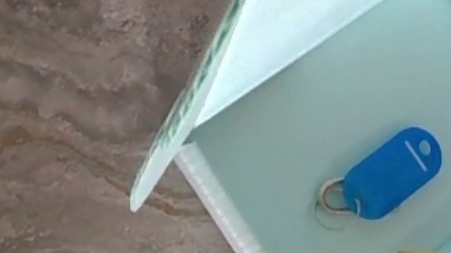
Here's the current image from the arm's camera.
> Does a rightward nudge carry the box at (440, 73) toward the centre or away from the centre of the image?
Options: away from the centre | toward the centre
away from the centre
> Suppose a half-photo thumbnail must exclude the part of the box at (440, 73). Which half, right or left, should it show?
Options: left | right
left
